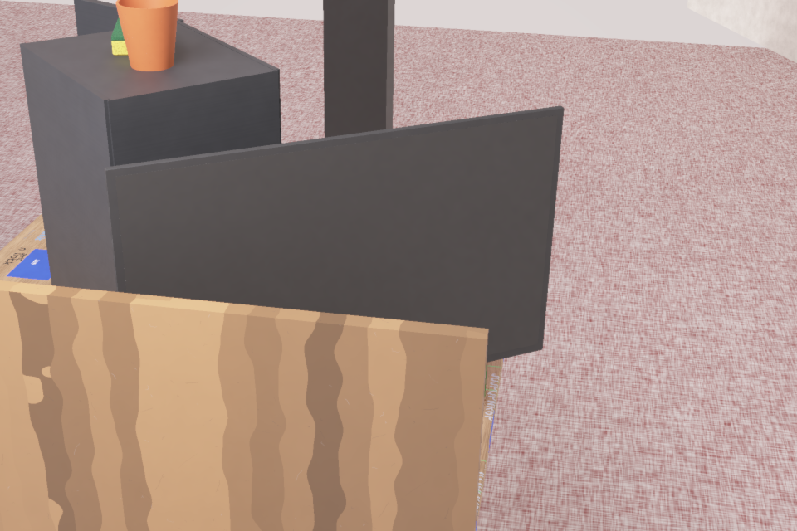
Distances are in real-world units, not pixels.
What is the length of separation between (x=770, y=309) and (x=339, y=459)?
8.061 feet

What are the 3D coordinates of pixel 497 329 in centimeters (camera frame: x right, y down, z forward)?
(13.0, 8.4, 147.4)

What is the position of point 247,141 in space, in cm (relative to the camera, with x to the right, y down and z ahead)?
(-18.9, -15.6, 141.1)

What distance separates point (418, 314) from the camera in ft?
4.618

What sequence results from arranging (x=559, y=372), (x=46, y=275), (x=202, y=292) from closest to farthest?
(x=202, y=292) < (x=46, y=275) < (x=559, y=372)

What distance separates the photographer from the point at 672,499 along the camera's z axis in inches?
97.92

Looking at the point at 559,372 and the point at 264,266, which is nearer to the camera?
the point at 264,266

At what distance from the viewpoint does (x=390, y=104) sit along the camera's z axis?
3.696 meters

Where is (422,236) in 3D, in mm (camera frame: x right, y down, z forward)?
(29, -35, 1361)

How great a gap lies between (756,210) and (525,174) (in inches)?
109.72

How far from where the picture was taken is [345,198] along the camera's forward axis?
1294mm

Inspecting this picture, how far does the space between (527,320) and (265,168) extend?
445mm

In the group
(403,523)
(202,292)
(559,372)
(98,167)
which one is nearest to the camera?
(403,523)

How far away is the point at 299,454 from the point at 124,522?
0.743ft

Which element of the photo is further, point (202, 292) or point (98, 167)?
point (98, 167)

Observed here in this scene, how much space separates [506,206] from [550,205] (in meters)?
0.064

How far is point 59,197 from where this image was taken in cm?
150.8

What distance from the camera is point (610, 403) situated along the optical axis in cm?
282.7

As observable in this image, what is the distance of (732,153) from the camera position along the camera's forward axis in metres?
4.455

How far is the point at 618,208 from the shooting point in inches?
154.93

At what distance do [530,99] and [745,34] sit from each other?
1.718 meters

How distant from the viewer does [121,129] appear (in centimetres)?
130.3

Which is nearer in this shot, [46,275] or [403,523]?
[403,523]
